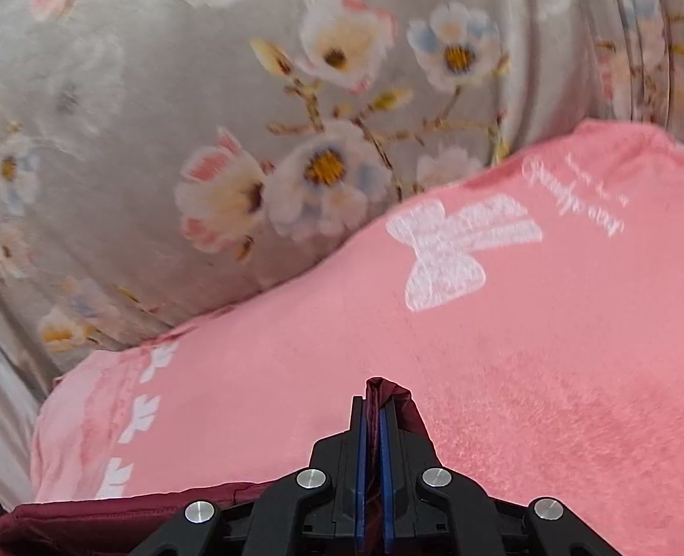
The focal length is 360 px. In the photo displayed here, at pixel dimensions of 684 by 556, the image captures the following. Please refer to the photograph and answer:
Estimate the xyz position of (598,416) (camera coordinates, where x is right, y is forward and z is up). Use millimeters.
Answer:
(191, 202, -99)

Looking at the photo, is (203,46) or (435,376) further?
(203,46)

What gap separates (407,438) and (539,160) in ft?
2.107

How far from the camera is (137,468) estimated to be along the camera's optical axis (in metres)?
0.438

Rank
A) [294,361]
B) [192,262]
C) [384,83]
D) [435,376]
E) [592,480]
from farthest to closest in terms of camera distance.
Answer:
[192,262] → [384,83] → [294,361] → [435,376] → [592,480]

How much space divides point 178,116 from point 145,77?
0.093m

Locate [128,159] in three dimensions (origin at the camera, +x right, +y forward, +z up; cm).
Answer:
(-35.6, 49.5, 20.4)

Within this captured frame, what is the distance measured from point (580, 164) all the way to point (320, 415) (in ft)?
1.935

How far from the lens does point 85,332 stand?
713 millimetres

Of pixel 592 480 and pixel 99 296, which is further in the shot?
pixel 99 296

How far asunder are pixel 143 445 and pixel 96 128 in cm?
53.1

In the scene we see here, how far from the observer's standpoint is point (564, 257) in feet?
1.213

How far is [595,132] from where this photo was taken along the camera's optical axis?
517 millimetres

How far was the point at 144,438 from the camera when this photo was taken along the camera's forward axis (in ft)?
1.639

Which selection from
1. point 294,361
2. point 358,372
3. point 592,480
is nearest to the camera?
point 592,480

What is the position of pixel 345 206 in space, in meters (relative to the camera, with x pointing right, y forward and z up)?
(0.005, 0.646, 0.130)

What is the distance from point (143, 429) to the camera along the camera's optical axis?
0.525 meters

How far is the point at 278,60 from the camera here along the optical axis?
18.69 inches

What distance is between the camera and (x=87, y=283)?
62.7 cm

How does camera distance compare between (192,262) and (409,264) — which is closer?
(409,264)

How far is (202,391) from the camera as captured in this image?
52.4 cm

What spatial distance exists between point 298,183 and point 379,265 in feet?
0.645

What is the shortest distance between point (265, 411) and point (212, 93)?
0.464 meters
